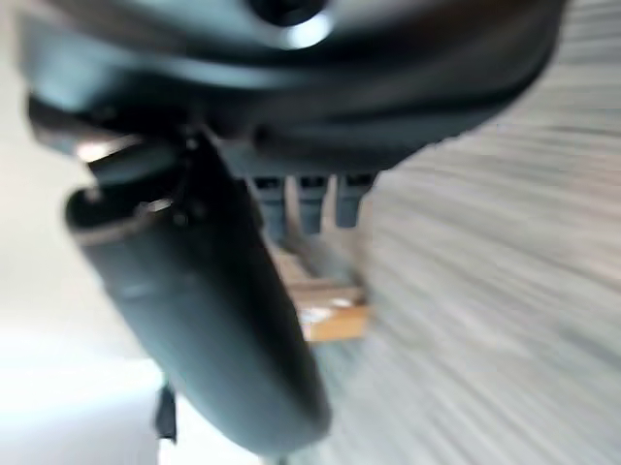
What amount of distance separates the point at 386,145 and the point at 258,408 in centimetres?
9.0

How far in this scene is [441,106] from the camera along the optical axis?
67 mm

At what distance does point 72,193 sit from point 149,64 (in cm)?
2.9

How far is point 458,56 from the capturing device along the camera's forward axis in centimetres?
6.3

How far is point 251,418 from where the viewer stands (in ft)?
0.319

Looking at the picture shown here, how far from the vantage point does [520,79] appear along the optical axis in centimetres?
6.6

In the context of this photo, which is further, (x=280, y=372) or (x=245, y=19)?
(x=280, y=372)

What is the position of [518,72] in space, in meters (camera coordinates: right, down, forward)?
(0.046, -0.038, 0.064)

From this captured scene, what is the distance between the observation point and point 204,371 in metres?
0.080

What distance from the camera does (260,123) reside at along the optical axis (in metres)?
0.067

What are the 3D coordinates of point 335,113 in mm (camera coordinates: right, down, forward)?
(6, -30, 67)

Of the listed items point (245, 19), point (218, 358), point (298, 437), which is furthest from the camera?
point (298, 437)

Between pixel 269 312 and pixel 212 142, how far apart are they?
46mm

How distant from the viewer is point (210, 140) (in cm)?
6.6

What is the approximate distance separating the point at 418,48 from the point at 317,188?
7.3 cm

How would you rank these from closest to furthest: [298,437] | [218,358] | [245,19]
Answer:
1. [245,19]
2. [218,358]
3. [298,437]

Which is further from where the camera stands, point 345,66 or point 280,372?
point 280,372

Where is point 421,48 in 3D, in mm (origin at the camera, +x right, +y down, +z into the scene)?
(23, -40, 61)

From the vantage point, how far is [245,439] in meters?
0.107

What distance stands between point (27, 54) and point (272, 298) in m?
0.069

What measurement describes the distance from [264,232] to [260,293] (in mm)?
77

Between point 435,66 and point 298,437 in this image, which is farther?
point 298,437

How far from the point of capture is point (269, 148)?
7.6 cm
